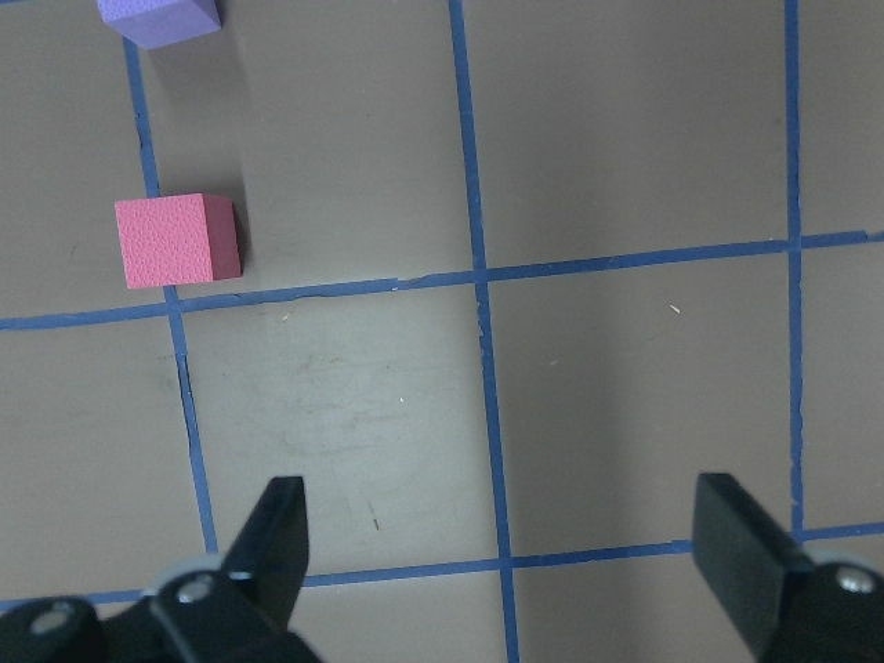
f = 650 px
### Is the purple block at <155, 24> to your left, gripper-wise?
yes

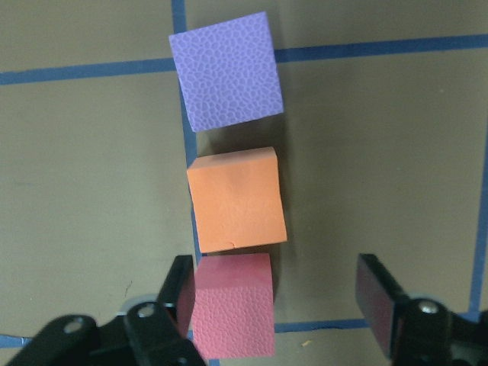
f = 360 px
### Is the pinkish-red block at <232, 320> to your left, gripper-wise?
yes

